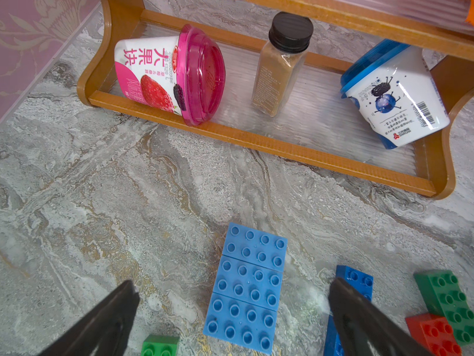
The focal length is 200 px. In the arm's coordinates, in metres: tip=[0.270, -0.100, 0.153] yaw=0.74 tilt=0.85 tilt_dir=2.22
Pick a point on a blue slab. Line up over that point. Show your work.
Blue slab: pixel (239, 323)
Where the gripper would land: (222, 273)
Offset right in the image ~ 0.016 m
Offset up in the image ~ -0.038 m
Image right, in the arm's axes = (cos(yaw), sin(yaw)) = (cos(0.74), sin(0.74)) = (0.738, 0.674)
Image up, in the arm's axes = (-sin(yaw), cos(yaw)) = (-0.674, 0.738)
Move = offset right * image right + offset up * image up = 0.016 * (0.738, 0.674) + (-0.038) * (-0.674, 0.738) = (0.037, -0.017) m
Goal = tip + move = (0.270, -0.100) + (0.037, -0.017) = (0.307, -0.117) m
Distance to move = sqrt(0.037**2 + (-0.017)**2) = 0.041 m
Lined up to begin with (within 0.02 m)? 0.041 >= 0.02, so no
